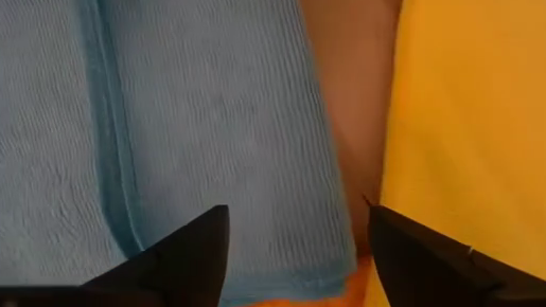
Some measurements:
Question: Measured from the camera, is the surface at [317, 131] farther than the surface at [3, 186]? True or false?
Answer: false

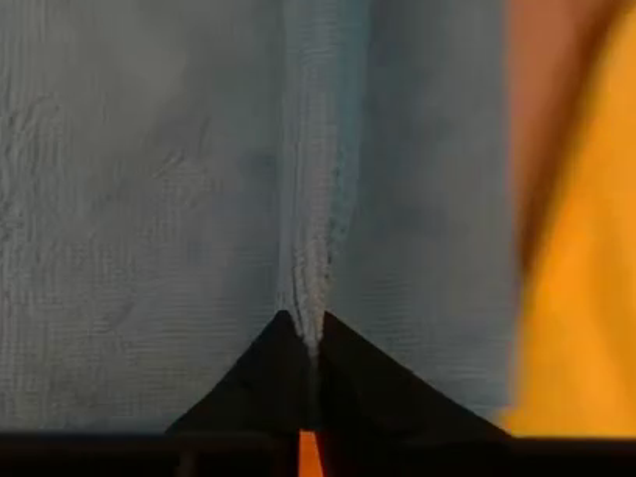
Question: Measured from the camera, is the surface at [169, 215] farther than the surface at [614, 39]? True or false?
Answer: false

